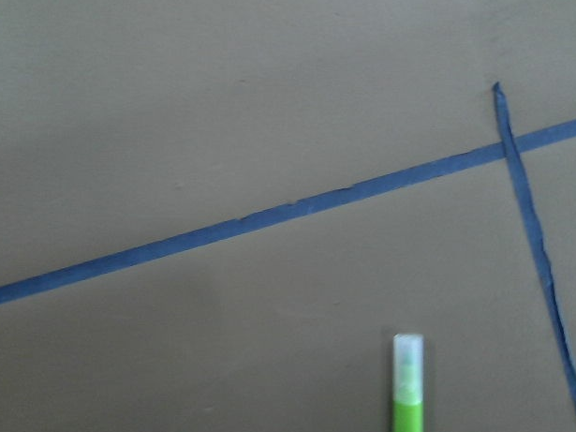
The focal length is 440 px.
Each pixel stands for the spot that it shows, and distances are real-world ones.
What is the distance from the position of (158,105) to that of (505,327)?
0.805 ft

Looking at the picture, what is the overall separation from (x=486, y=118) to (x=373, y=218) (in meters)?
0.092

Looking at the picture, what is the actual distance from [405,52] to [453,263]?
0.428 ft

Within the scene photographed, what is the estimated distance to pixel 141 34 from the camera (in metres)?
0.258

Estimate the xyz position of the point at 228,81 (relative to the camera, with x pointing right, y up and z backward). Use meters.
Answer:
(-0.035, 0.080, -0.259)

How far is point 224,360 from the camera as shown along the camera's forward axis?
0.841 ft

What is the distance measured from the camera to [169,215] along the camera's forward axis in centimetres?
25.7

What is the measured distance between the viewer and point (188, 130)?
0.846 ft

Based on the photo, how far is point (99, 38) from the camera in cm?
25.7

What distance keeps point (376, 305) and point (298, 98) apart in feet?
0.433

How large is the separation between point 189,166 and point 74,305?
106mm

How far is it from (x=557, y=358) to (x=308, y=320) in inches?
5.99

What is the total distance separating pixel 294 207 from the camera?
0.850 feet

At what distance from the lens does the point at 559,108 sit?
0.264 m

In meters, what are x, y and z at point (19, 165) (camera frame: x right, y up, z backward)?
(-0.158, 0.030, -0.255)

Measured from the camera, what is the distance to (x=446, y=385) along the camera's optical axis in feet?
0.851

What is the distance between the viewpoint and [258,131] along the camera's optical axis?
25.9cm

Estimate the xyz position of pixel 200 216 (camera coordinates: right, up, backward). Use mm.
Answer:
(-51, 0, -257)
